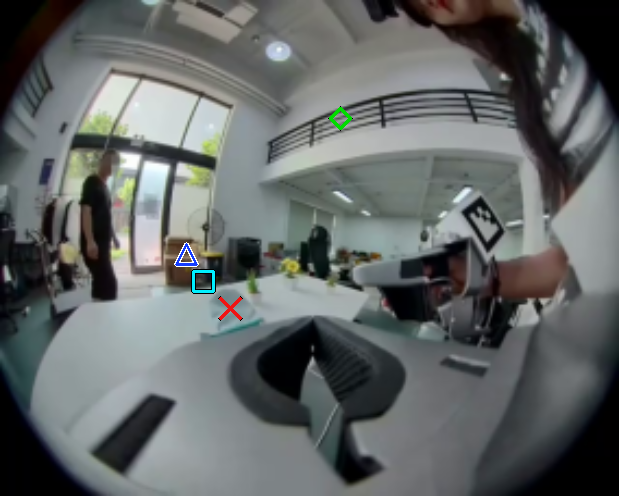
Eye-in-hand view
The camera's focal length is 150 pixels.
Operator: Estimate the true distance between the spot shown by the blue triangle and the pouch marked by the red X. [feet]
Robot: 9.5 feet
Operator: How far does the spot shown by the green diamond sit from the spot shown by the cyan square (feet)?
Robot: 13.5 feet
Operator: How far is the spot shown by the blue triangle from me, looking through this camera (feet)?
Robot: 7.7 feet
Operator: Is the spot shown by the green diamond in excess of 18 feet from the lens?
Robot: no
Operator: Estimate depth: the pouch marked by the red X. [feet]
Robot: 1.4 feet
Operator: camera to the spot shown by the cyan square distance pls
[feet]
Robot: 7.6 feet
